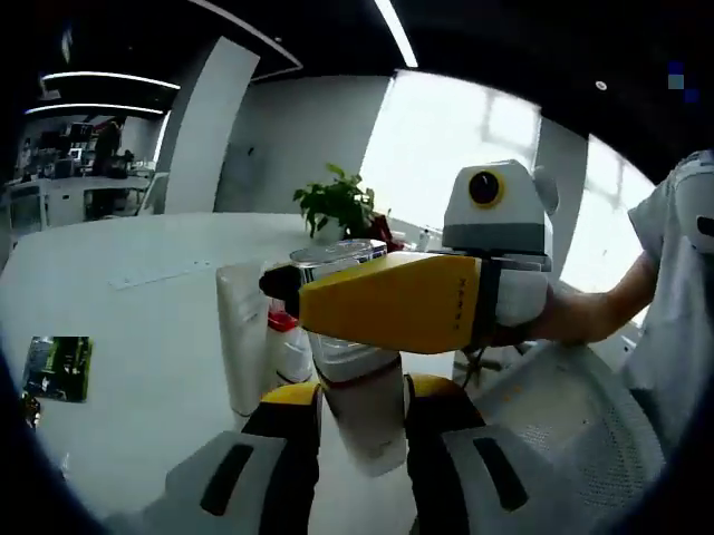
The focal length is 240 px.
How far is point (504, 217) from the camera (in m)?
0.126
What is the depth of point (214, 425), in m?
0.171
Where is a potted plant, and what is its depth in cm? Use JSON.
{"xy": [338, 211], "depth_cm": 94.7}
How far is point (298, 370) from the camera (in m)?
0.182
